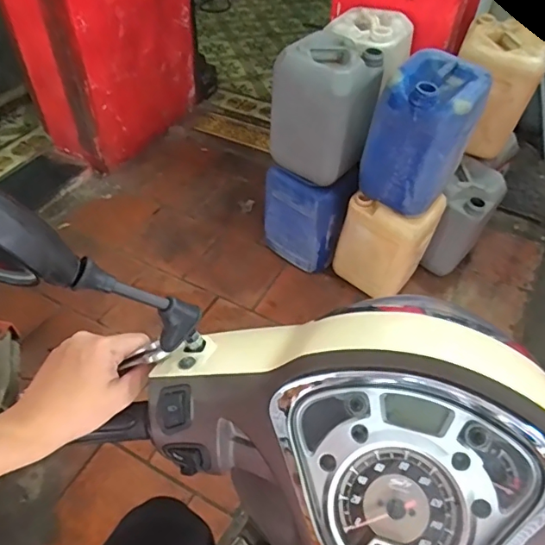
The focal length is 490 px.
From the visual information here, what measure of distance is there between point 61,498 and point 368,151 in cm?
132.6

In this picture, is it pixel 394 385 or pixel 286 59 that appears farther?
pixel 286 59

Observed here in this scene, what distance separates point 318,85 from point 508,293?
1121 millimetres

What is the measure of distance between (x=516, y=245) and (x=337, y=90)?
4.137ft

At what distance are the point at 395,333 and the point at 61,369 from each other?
0.277m

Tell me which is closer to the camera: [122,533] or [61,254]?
[61,254]

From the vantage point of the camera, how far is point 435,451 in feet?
1.155

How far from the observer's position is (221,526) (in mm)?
1317

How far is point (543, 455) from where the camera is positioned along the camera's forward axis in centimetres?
32.6

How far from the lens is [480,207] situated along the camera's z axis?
1672 mm

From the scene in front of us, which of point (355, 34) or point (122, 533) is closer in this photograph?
point (122, 533)

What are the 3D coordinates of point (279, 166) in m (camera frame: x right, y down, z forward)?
(0.025, -0.364, 1.674)

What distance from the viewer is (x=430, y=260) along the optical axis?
178.7 cm

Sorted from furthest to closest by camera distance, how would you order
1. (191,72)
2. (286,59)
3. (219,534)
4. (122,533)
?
(191,72) > (286,59) > (219,534) > (122,533)

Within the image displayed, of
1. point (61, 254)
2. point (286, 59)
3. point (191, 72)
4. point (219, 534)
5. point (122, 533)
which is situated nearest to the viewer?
point (61, 254)

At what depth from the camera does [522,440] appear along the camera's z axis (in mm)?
333

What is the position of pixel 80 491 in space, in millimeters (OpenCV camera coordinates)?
(-531, 608, 1356)

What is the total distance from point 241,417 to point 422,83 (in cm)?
115.1

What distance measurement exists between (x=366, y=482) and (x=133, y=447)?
1164mm

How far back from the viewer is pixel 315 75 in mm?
1390

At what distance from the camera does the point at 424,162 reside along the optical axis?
1355 millimetres

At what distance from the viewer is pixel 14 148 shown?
230.8 centimetres

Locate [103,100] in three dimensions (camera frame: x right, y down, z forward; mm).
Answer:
(-711, -722, 2056)
